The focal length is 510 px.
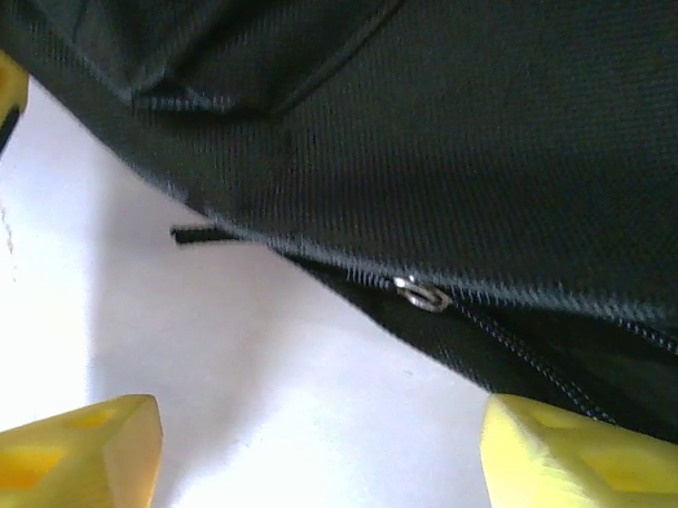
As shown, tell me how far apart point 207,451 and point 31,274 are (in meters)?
0.174

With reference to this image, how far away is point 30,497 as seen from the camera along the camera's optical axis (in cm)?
5.9

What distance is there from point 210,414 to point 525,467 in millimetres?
232

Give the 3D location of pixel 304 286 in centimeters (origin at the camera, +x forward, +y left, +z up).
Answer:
(23.3, 1.6, -1.5)

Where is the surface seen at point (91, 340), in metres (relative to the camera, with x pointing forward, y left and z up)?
(0.319, 0.159, -0.056)

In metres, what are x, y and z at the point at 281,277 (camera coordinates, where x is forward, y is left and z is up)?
(0.238, 0.027, -0.011)

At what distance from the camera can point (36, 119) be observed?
11.76 inches

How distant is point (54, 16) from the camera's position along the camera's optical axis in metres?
0.109

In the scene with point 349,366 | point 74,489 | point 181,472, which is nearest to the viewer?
point 74,489

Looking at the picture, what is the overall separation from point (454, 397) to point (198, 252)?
0.466ft

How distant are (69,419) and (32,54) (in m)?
0.086

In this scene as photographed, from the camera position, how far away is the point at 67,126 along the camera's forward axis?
0.941 feet

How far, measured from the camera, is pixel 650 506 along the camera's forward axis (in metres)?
0.064

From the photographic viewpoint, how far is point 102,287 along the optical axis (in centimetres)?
30.2

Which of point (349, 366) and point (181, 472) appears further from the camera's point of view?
point (181, 472)

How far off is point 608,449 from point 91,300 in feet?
1.000

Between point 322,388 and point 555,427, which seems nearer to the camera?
point 555,427

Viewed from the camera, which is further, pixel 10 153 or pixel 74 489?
pixel 10 153

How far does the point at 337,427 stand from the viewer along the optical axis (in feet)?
0.793

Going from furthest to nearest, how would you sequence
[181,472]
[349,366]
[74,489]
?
[181,472] → [349,366] → [74,489]

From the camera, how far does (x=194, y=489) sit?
30.1 centimetres

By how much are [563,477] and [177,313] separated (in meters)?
0.238

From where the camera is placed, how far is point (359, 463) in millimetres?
241
